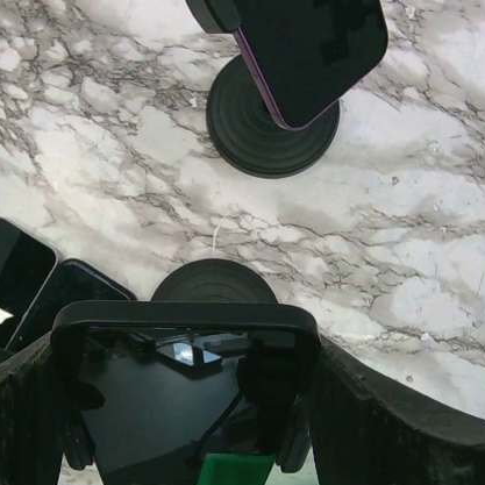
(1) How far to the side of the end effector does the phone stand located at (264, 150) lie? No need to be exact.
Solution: Right by 0.06 meters.
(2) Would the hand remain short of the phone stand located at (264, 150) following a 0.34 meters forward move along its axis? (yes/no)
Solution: No.
